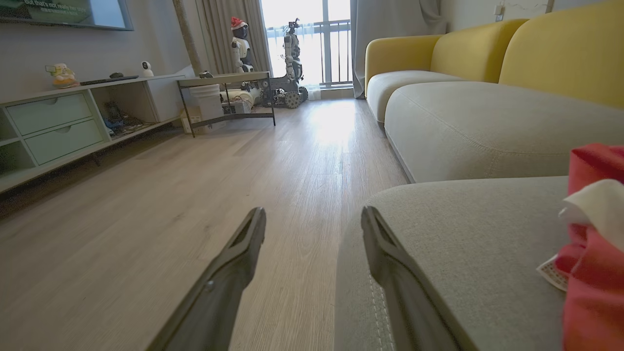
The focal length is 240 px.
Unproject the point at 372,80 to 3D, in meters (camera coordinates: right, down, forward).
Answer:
(0.576, -0.895, 2.281)

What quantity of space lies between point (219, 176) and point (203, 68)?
1866mm

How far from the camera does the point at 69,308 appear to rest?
602 millimetres

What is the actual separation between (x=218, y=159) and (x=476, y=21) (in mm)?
2390

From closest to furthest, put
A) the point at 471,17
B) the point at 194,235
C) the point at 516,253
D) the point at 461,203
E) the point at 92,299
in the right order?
the point at 516,253 → the point at 461,203 → the point at 92,299 → the point at 194,235 → the point at 471,17

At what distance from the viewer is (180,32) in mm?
2583

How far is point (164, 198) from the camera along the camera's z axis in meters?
1.117

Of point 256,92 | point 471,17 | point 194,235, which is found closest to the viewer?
point 194,235

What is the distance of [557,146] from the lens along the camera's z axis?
44.9 cm

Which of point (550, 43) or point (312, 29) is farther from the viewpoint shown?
point (312, 29)

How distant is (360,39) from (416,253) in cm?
333.4

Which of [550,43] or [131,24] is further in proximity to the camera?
[131,24]

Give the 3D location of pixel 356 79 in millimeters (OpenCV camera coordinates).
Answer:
(583, -1235, 3135)

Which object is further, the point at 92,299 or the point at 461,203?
the point at 92,299

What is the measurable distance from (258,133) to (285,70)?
1.698 metres

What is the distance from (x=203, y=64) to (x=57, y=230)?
7.470 ft

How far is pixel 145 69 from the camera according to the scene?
2039 millimetres

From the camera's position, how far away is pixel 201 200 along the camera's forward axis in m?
1.070

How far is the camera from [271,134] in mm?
1937

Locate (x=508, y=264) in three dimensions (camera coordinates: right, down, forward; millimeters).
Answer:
(162, 74, 195)

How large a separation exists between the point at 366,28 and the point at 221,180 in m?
2.758

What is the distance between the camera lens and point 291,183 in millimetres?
1145

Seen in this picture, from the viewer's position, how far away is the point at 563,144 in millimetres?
448
